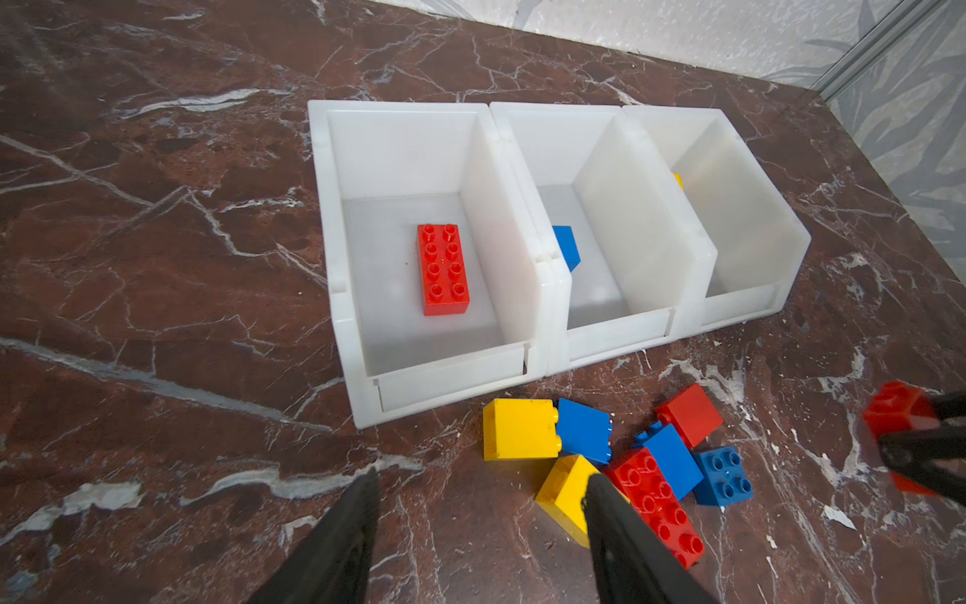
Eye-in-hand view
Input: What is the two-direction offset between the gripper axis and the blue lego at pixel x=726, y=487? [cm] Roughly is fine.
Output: You'd move 17 centimetres right and 13 centimetres down.
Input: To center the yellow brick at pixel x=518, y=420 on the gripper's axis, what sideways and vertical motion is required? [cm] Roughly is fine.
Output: Move 2 centimetres right and 7 centimetres down.
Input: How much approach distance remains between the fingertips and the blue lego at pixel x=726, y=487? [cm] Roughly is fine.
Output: Close to 9 centimetres.
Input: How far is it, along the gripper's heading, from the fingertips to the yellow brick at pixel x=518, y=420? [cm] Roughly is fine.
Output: Close to 9 centimetres.
